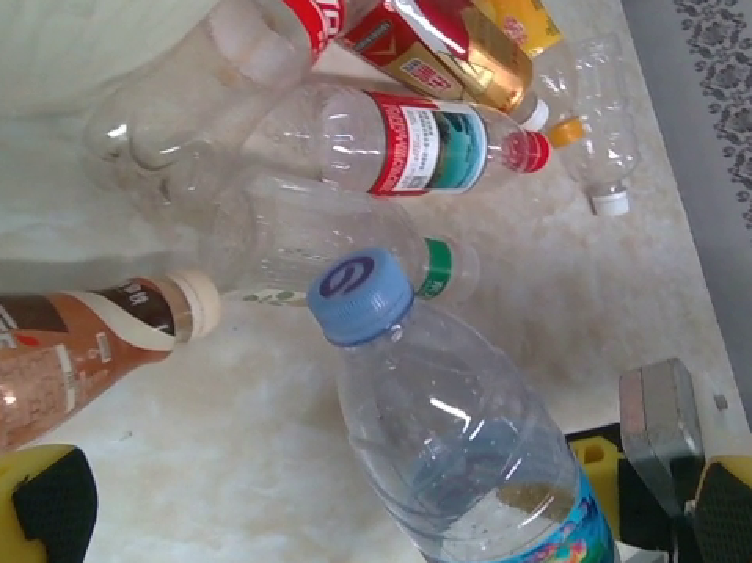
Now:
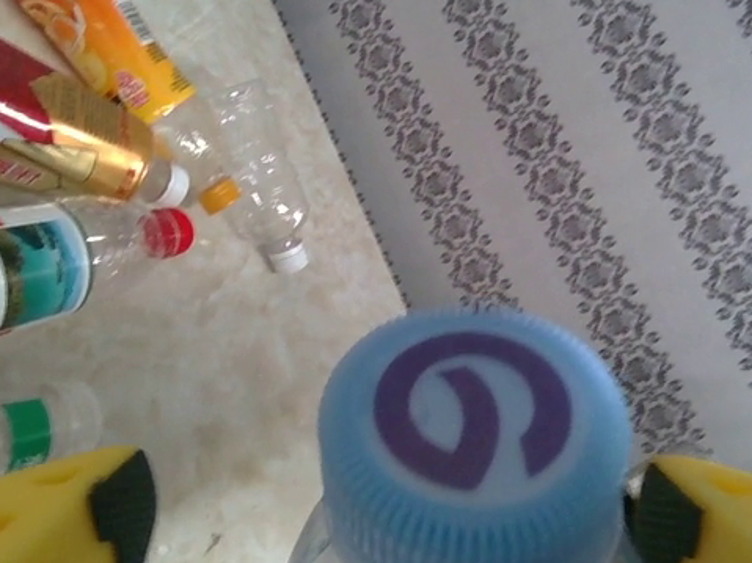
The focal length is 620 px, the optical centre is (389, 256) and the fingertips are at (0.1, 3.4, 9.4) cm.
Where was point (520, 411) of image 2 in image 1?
out of view
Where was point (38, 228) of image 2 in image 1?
[459, 116]
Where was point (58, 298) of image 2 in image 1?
[462, 174]
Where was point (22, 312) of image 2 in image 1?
[441, 177]
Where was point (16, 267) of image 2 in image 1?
[445, 140]
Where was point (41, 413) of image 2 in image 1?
[447, 254]
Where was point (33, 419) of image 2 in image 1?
[442, 257]
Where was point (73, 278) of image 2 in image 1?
[474, 160]
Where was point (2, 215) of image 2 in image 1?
[437, 103]
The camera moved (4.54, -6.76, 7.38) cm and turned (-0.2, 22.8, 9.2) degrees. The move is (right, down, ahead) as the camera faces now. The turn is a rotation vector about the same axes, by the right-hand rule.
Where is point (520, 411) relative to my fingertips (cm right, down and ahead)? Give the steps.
Same point in image 1: out of view, so can't triangulate
Depth ≈ 9.1 cm
Right of the camera = (x − centre x) × depth / focal length = (520 − 389) × 9.1 / 620 = 1.9 cm
Down from the camera = (y − centre y) × depth / focal length = (411 − 256) × 9.1 / 620 = 2.3 cm
From the fingertips = (right, down, depth) − fingertips = (1.9, 2.3, 9.1) − (0.1, 3.4, 9.4) = (1.8, -1.1, -0.3) cm
Is that point where the fingertips would close? maybe
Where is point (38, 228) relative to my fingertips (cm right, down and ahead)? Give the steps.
Same point in image 1: (459, 116)
Lens distortion: small
Corrected for the turn = (459, 116) rotated by (0.2, -22.8, -9.2) degrees = (183, 118)
Disparity in x = 183 − 38 = 145 px
Pixels from centre = 183 − 389 = -206 px
Depth = (focal length × move right − pixels from centre × move ahead) / disparity = (620 × 4.54 − (-206) × 7.38) / 145 = (2814.8 − (-1520.28)) / 145 = 4335.08 / 145 = 29.9 cm
Right of the camera ≈ -17.1 cm
Down from the camera ≈ -1.4 cm
From the fingertips = (right, down, depth) − fingertips = (-17.1, -1.4, 29.9) − (0.1, 3.4, 9.4) = (-17.2, -4.8, 20.5) cm
Is that point where the fingertips would close? no
